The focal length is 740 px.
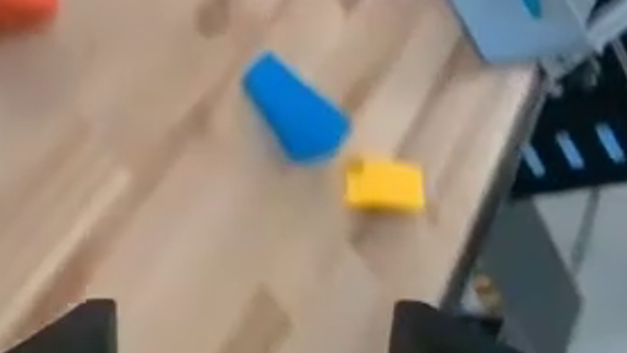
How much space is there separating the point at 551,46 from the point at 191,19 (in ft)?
1.025

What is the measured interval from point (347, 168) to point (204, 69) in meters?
0.121

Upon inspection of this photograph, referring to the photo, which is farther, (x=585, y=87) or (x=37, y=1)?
(x=585, y=87)

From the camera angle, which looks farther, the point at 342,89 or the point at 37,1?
the point at 342,89

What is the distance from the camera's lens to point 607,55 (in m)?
0.805

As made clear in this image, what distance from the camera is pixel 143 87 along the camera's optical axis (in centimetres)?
36.0

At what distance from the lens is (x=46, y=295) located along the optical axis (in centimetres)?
30.0

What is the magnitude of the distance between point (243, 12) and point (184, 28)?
0.048 metres

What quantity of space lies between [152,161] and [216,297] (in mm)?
77

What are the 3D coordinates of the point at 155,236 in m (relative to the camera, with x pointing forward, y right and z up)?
(0.350, -0.078, -0.029)

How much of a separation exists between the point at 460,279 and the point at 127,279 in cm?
28.8

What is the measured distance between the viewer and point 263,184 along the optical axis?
0.412 m

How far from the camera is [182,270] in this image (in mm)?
359

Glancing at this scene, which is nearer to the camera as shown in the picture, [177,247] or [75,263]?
[75,263]

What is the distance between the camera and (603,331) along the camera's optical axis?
3102mm

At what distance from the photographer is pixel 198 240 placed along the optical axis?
36.9 cm

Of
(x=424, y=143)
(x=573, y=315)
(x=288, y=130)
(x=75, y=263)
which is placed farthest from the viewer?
(x=573, y=315)

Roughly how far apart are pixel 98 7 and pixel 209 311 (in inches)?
6.29

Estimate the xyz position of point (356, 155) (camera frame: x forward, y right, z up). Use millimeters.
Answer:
(480, 25, 13)

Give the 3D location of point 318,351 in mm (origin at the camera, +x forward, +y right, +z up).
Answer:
(421, 1, -101)

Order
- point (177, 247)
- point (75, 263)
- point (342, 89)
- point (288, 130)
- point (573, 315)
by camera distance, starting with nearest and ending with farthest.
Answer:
point (75, 263) < point (177, 247) < point (288, 130) < point (342, 89) < point (573, 315)

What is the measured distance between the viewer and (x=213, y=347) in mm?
365

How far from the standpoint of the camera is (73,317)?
9.3cm
